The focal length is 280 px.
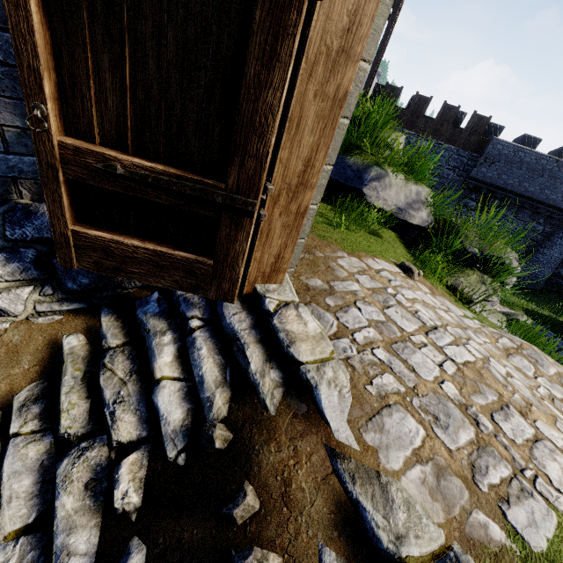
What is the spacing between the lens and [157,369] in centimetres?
215

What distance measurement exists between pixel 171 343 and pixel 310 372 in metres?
1.19

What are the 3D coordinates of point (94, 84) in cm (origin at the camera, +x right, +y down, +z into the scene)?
(-101, -106, 152)

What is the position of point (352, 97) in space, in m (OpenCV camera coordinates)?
(0.53, -1.37, 2.09)

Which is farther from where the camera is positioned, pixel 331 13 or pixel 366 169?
pixel 366 169

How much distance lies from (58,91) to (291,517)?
2.59m

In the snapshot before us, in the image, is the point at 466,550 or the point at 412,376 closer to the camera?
the point at 466,550

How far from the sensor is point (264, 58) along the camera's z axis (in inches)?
54.3

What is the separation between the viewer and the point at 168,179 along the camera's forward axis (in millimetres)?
1721

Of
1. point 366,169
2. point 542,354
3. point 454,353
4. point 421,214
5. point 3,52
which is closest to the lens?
point 3,52

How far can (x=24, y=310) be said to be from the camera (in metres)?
2.31

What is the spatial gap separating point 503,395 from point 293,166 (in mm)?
2624

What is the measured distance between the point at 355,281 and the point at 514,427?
183 centimetres

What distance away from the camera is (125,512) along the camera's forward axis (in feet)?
5.45

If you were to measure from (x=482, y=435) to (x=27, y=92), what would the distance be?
350 cm

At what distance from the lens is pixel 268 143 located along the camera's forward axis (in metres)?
1.60

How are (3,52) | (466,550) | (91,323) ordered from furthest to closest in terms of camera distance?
(91,323) > (3,52) > (466,550)

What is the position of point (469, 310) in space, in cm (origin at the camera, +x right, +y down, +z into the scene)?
(318, 50, 476)

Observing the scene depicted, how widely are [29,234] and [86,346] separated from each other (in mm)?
994

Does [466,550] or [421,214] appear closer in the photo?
[466,550]

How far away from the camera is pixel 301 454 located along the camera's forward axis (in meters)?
1.65

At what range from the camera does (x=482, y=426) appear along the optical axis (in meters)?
2.07

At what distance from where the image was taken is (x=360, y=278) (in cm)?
335
